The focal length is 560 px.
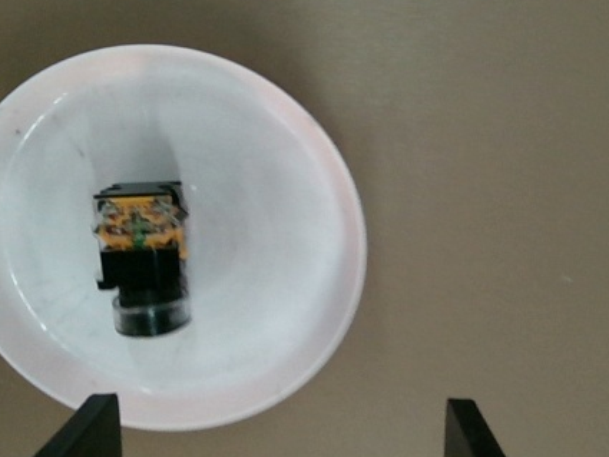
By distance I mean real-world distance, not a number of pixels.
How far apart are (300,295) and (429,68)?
0.411ft

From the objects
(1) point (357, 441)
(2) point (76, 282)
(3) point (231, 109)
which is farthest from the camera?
(1) point (357, 441)

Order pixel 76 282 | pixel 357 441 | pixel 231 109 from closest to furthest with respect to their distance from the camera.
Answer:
1. pixel 231 109
2. pixel 76 282
3. pixel 357 441

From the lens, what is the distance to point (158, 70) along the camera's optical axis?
24.1 centimetres

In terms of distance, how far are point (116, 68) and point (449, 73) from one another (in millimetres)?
148

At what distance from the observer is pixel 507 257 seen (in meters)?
0.279

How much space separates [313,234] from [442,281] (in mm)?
72

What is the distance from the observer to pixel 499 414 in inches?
12.12

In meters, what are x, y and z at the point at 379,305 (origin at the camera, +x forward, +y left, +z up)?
(0.286, -0.039, -0.040)

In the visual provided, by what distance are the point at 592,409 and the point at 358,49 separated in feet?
0.778

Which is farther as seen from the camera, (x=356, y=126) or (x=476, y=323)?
(x=476, y=323)

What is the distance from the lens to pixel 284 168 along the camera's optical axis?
25.8 centimetres

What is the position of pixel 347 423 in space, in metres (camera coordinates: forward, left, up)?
(0.307, -0.024, -0.107)

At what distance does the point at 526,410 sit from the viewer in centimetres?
30.8

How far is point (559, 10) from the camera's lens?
9.57 inches

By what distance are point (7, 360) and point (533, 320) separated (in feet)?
0.861

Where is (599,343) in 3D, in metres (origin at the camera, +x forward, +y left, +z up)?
(0.296, -0.160, -0.062)

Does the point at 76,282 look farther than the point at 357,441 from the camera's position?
No

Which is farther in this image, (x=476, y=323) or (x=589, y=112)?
(x=476, y=323)

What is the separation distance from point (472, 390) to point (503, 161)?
5.01 inches

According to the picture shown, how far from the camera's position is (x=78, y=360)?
283 millimetres

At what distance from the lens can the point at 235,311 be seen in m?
0.281

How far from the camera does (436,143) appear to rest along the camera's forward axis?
261mm
